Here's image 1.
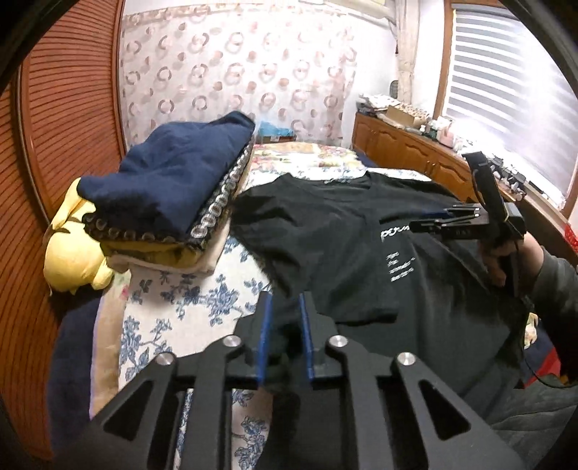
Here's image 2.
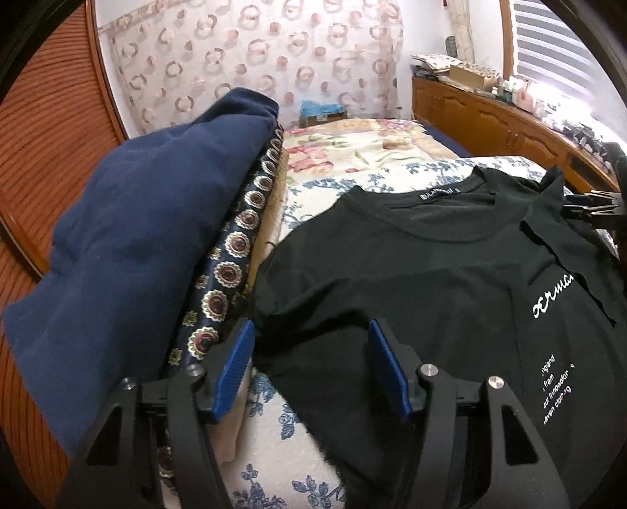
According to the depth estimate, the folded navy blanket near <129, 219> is 3.4 inches from the camera.
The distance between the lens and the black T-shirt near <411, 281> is 5.8 inches.
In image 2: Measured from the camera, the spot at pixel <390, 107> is 67.6 inches away.
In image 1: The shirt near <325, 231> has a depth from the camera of 10.8 inches.
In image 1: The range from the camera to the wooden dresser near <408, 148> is 59.3 inches.
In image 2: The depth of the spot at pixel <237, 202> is 5.9 inches.
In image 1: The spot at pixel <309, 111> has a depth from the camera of 76.0 inches.
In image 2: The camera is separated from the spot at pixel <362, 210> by 8.6 inches.
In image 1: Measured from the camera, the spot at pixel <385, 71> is 69.1 inches away.
